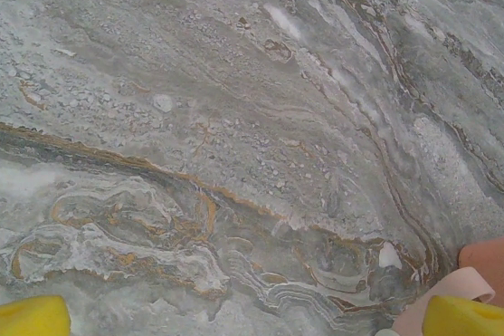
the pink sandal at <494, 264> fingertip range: 23 centimeters
